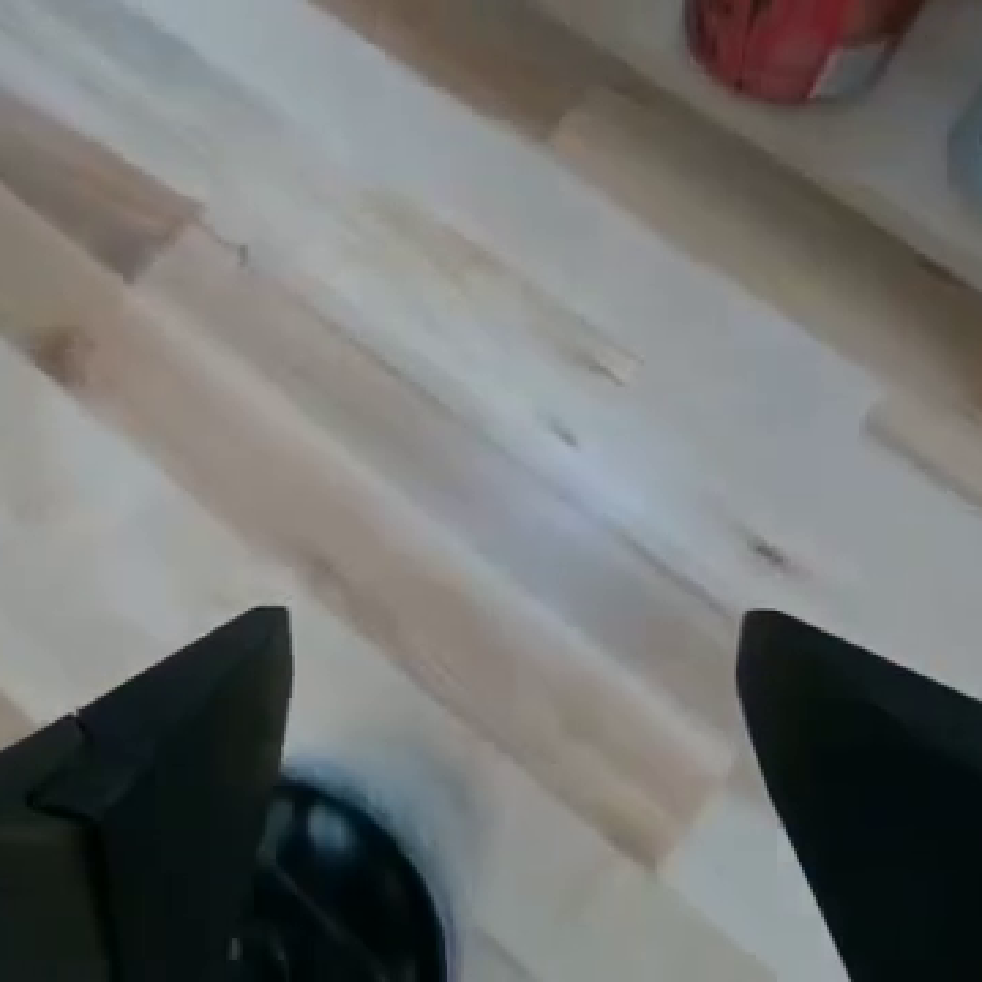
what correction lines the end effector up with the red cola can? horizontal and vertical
Jog 8.6 cm to the right and 8.6 cm up.
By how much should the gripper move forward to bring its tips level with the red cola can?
Around 17.5 cm to go.
